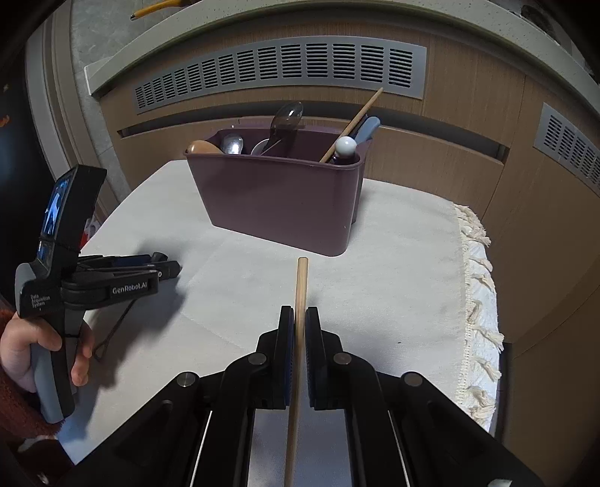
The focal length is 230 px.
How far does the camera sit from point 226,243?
26.0cm

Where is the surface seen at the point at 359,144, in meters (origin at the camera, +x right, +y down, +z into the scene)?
(0.056, -0.102, 0.193)

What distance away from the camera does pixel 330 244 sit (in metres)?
0.226

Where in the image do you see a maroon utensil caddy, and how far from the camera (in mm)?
(285, 199), 205 mm

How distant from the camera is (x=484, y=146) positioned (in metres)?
0.230

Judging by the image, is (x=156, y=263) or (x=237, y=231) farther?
(x=237, y=231)

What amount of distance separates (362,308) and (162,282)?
21.3cm

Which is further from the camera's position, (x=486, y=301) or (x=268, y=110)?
(x=268, y=110)

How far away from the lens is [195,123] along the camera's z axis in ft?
1.221

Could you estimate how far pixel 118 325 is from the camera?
18.8 cm

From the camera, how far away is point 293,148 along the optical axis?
23.9 centimetres

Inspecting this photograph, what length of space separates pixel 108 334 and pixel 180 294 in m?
0.105

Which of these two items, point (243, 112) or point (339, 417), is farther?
point (243, 112)

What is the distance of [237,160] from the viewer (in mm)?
190

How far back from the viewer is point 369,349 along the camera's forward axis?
0.168 meters

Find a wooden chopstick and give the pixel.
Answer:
(301, 285)

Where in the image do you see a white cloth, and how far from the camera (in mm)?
(394, 285), 207 mm

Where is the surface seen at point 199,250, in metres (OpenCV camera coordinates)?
(-0.118, -0.003, 0.256)

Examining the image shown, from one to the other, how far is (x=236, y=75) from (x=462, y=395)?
1.593 feet

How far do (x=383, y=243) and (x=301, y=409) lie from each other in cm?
18.7
